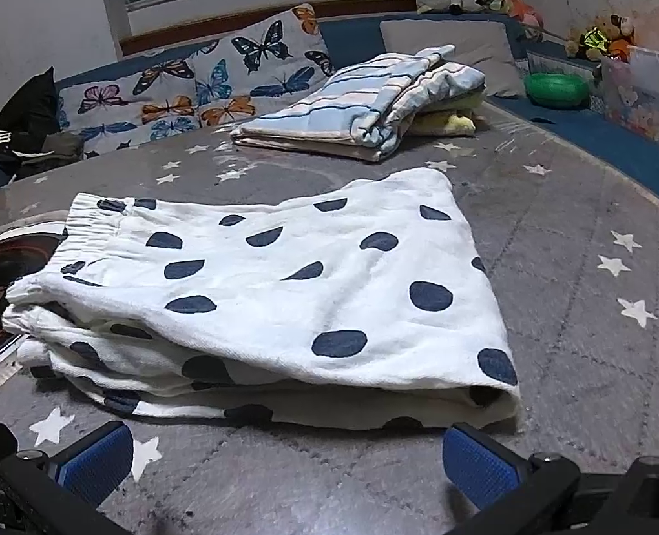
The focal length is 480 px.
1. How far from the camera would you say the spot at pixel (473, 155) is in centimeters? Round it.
About 44 centimeters.
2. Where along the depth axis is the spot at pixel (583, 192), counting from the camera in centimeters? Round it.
About 36 centimeters.
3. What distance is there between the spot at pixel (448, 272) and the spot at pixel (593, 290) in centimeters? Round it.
About 10 centimeters.
